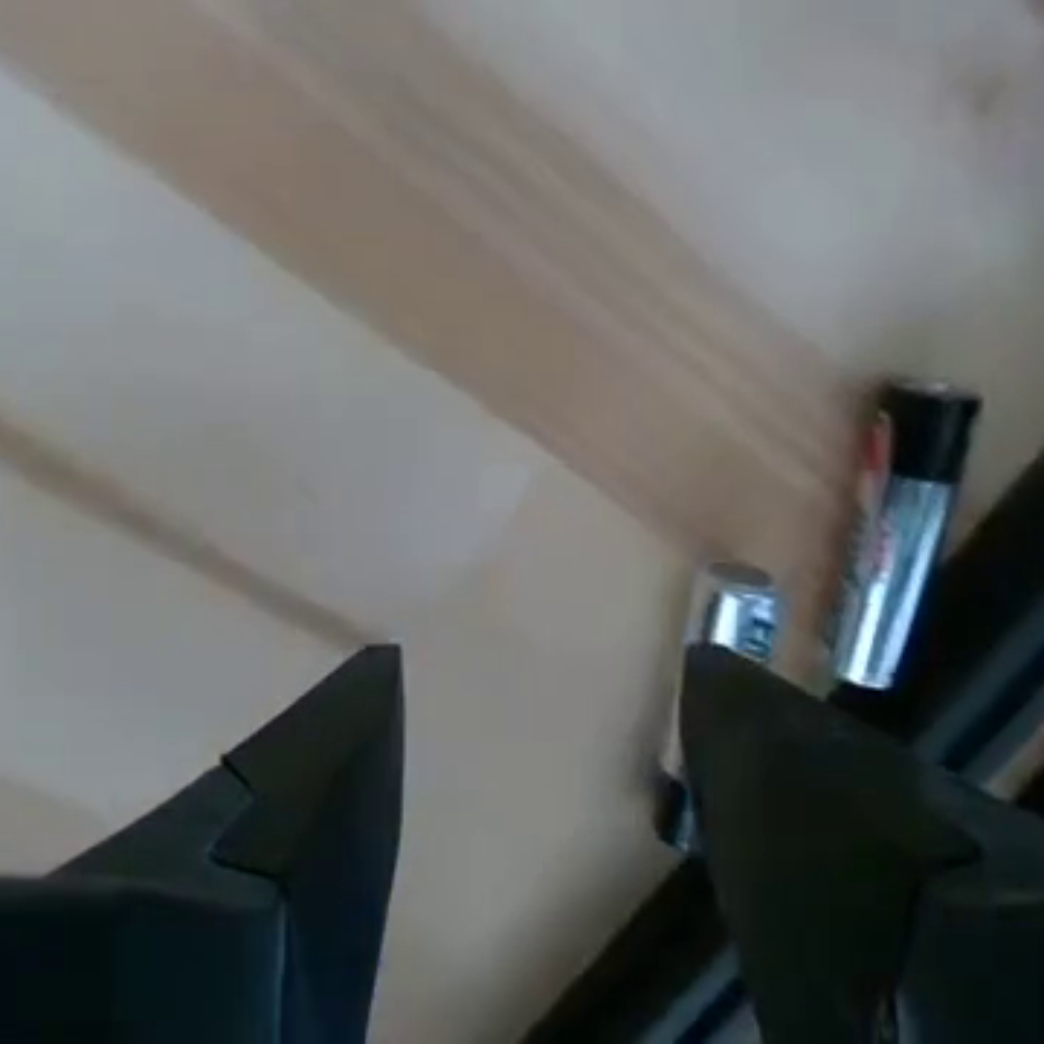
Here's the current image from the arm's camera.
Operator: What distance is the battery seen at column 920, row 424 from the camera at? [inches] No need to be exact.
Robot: 5 inches
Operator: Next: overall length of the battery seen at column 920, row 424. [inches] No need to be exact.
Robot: 2 inches
